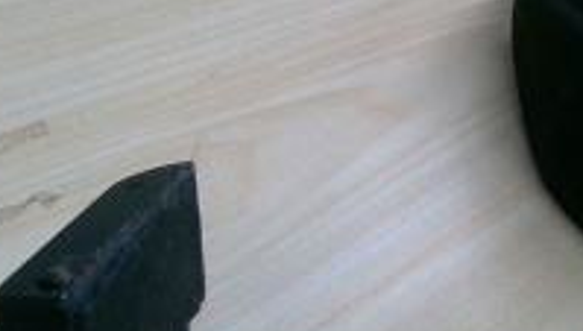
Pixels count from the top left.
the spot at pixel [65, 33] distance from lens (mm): 235
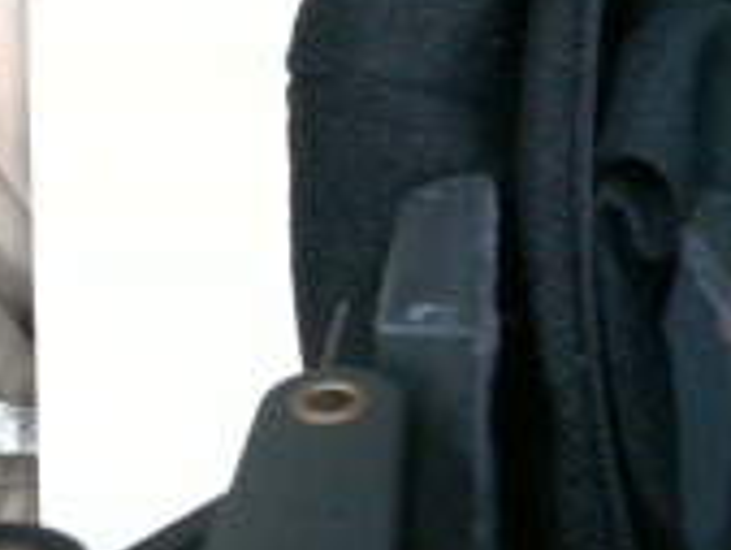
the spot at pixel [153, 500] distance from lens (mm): 110
